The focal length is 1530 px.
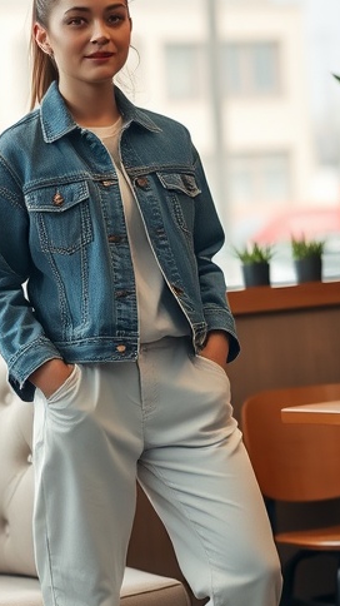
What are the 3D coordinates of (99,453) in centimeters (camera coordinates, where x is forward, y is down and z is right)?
(245, 24, -11)

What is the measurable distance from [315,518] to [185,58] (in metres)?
1.33

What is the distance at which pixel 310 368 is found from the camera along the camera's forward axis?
384cm

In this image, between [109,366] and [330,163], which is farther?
[330,163]

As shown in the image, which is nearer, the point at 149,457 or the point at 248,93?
the point at 149,457

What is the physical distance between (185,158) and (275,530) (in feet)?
4.30

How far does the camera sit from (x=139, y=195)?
253cm

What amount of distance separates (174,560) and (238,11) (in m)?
1.59

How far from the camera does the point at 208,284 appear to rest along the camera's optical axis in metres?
2.66

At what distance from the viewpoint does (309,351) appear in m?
3.84

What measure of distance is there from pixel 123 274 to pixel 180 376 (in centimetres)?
20

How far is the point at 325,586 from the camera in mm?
3864

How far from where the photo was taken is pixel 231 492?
8.17 feet

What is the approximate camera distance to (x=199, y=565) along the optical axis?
2.52 m

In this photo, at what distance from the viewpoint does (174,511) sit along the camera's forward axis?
2.56 metres

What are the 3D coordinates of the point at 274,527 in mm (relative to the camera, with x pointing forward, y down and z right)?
(3655, 537, 250)

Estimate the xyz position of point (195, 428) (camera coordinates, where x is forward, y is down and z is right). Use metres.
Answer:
(2.50, 0.21, 0.04)

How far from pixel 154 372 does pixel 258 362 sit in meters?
1.31

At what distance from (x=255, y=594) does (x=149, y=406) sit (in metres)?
0.35

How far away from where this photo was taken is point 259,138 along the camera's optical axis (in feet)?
14.2
